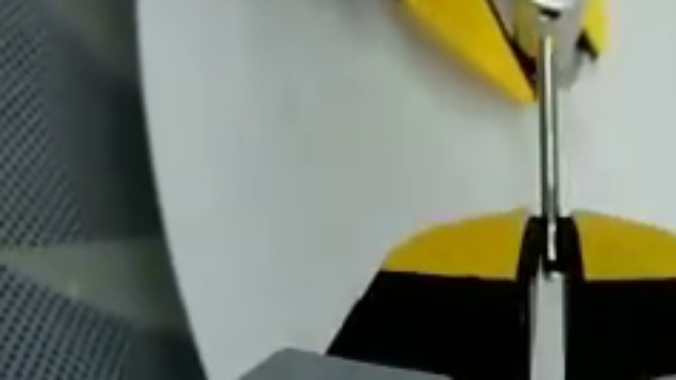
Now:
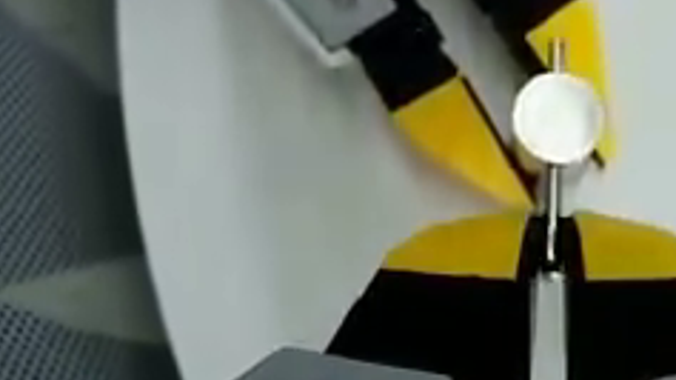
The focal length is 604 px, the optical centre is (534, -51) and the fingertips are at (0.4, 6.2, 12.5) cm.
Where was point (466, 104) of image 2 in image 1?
out of view
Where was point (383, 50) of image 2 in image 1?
out of view
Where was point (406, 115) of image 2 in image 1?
out of view
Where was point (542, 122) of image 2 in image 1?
out of view
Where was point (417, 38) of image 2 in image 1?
out of view
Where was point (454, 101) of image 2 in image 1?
out of view
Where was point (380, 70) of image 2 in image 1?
out of view
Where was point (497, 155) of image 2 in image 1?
[498, 37]
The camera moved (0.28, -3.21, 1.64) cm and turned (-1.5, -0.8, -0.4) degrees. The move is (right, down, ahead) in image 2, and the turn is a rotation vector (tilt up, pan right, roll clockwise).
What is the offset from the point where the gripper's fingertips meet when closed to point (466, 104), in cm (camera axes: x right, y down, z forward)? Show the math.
In image 1: out of view, so can't triangulate
Estimated depth ≈ 14.9 cm
Right of the camera = (x − centre x) × depth ÷ focal length = (466 − 534) × 14.9 ÷ 604 = -1.7 cm
Down from the camera = (y − centre y) × depth ÷ focal length = (104 − (-51)) × 14.9 ÷ 604 = 3.8 cm
Offset = (right, down, depth) − fingertips = (-1.7, 3.8, 14.9) − (0.4, 6.2, 12.5) = (-2.1, -2.4, 2.4) cm
Between the fingers? no
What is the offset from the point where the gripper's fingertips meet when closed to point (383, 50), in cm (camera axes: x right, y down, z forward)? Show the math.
In image 1: out of view, so can't triangulate
Estimated depth ≈ 14.7 cm
Right of the camera = (x − centre x) × depth ÷ focal length = (383 − 534) × 14.7 ÷ 604 = -3.7 cm
Down from the camera = (y − centre y) × depth ÷ focal length = (50 − (-51)) × 14.7 ÷ 604 = 2.5 cm
Offset = (right, down, depth) − fingertips = (-3.7, 2.5, 14.7) − (0.4, 6.2, 12.5) = (-4.1, -3.7, 2.2) cm
Between the fingers? no
